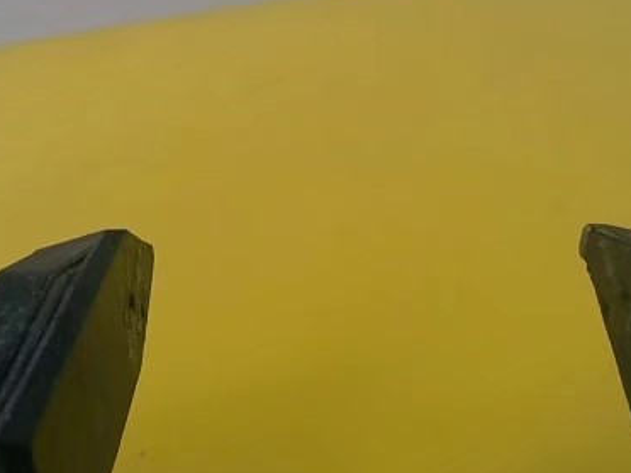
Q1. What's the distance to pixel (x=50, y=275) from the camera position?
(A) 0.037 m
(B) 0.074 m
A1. (B) 0.074 m

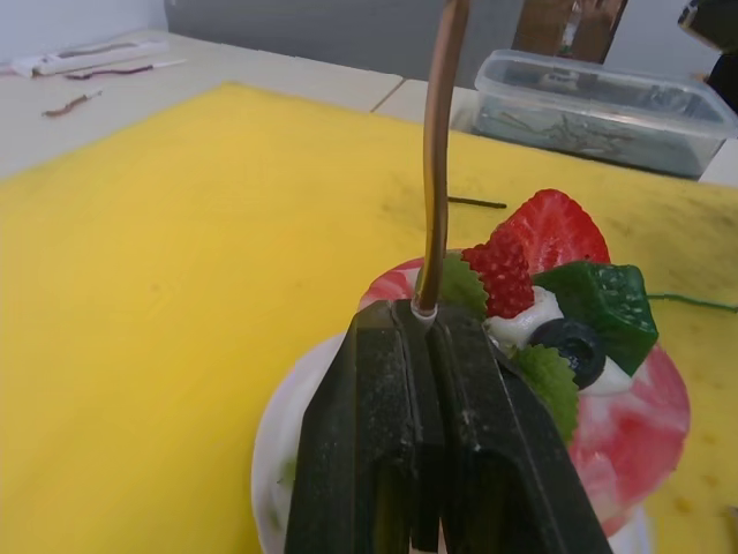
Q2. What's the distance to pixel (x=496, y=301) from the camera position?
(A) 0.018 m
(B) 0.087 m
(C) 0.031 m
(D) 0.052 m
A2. (B) 0.087 m

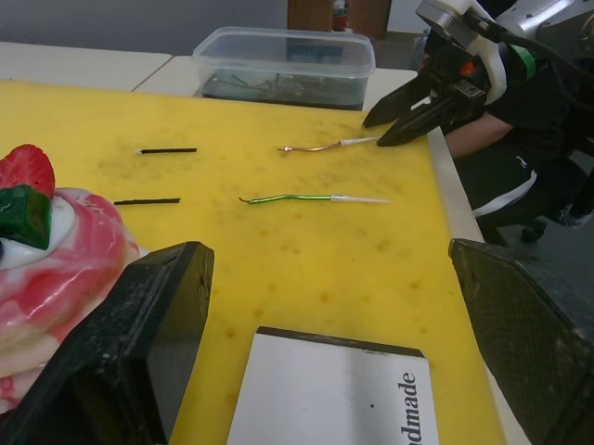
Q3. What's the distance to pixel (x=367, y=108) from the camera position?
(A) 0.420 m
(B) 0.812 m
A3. (A) 0.420 m

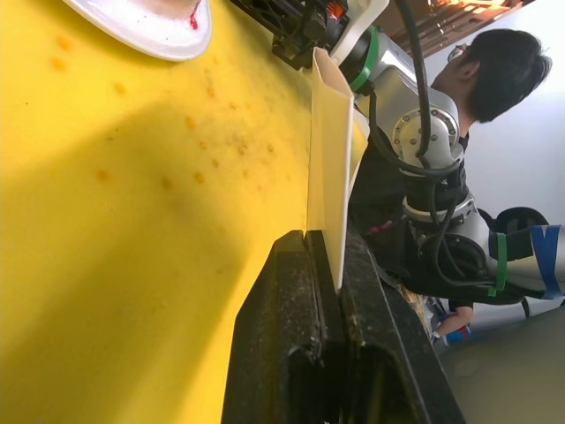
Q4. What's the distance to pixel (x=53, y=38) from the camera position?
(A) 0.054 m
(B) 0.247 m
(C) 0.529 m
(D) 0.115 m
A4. (D) 0.115 m

